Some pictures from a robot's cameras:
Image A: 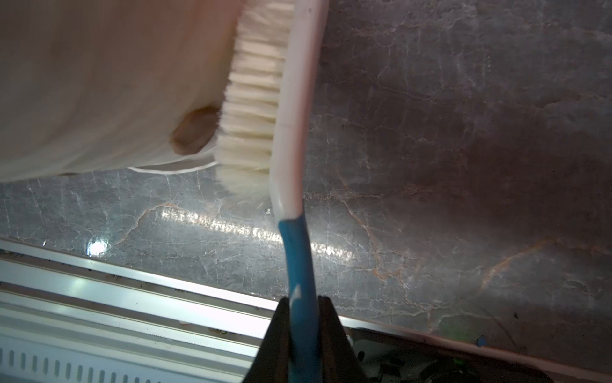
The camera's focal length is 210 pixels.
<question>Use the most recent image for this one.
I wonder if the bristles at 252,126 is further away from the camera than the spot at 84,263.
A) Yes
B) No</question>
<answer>B</answer>
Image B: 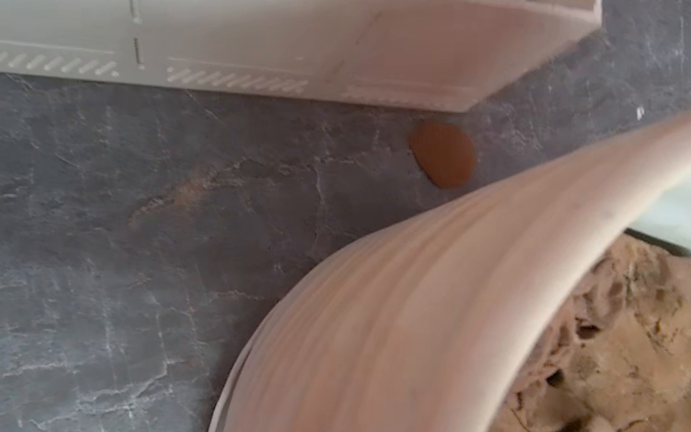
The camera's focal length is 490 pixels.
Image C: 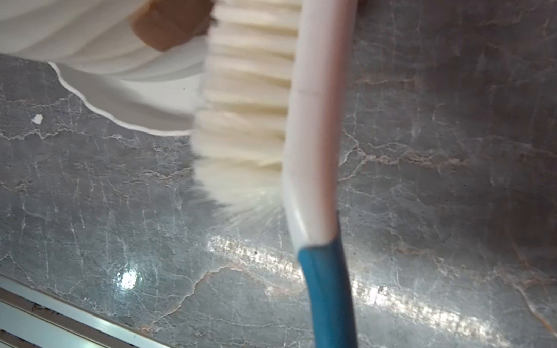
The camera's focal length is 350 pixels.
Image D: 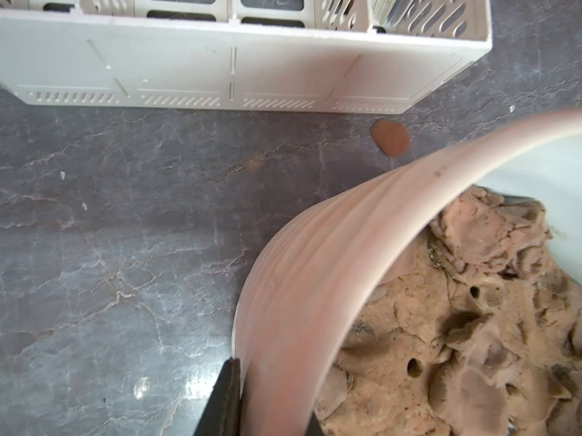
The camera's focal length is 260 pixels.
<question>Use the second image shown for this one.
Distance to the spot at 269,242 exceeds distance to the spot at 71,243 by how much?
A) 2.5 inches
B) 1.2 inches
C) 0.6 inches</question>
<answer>B</answer>
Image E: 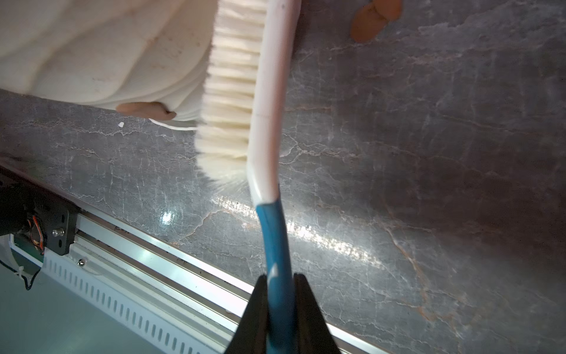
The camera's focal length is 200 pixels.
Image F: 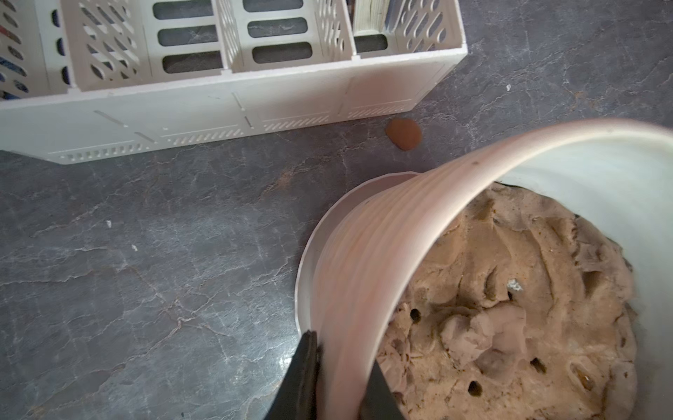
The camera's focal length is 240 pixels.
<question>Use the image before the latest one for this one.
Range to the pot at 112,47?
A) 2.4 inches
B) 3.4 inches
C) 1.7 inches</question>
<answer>B</answer>
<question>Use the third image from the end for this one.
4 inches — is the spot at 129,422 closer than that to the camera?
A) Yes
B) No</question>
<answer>B</answer>
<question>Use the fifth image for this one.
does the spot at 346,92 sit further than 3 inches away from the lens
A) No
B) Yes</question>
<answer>B</answer>
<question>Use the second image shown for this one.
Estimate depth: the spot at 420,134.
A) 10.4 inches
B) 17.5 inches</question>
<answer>A</answer>
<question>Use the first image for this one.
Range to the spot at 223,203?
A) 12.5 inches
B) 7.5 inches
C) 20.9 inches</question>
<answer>B</answer>
